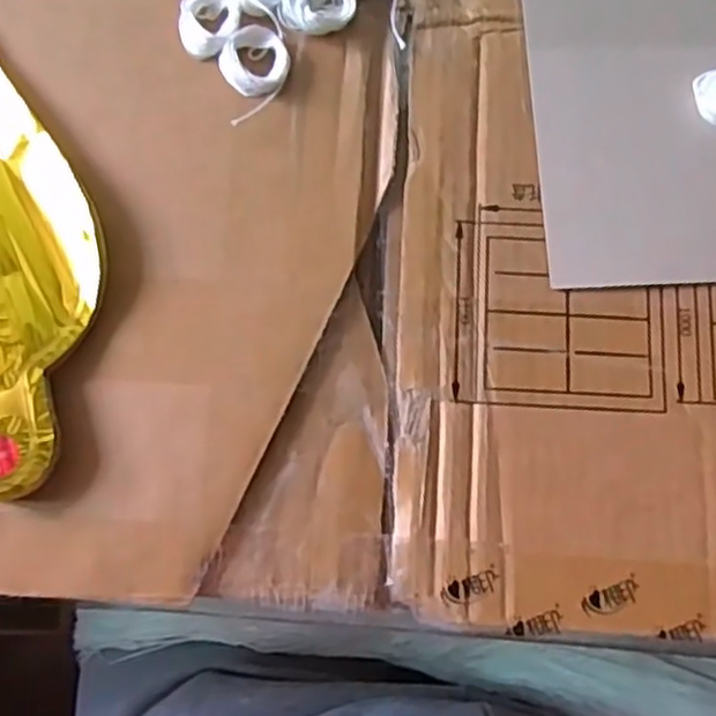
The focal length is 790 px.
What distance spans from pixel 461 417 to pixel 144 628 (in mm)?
286

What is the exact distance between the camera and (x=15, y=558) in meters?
0.30

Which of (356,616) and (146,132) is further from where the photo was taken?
(146,132)

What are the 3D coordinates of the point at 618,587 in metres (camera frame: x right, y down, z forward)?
(0.096, 0.084, 0.295)

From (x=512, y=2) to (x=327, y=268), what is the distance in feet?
0.48

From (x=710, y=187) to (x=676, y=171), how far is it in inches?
0.60

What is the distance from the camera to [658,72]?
0.32 m

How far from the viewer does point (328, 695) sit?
454mm

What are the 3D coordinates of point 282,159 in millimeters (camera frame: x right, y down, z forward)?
(-32, -83, 325)

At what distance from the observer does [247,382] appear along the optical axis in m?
0.31

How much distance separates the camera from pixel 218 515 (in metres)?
0.30

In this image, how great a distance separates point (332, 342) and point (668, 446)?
0.14 meters

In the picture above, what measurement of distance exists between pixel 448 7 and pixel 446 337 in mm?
148

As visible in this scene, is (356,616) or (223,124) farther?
(223,124)

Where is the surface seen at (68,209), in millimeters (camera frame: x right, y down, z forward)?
(-113, -58, 306)

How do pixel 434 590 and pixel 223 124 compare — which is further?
pixel 223 124

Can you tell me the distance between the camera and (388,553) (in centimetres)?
30.1

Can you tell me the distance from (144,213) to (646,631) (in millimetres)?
249

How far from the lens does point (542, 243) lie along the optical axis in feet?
1.03

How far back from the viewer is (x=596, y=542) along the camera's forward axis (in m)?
0.30

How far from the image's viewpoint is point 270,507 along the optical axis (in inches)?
11.89
